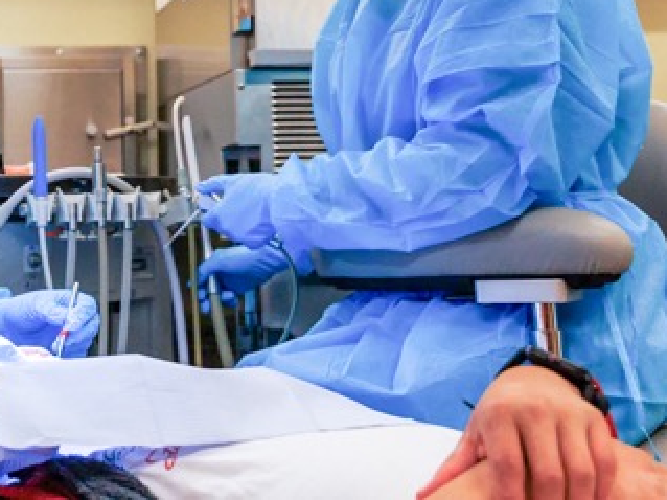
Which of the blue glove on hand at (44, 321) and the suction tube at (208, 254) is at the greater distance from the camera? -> The suction tube.
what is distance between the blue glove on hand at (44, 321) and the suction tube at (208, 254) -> 1.3 ft.
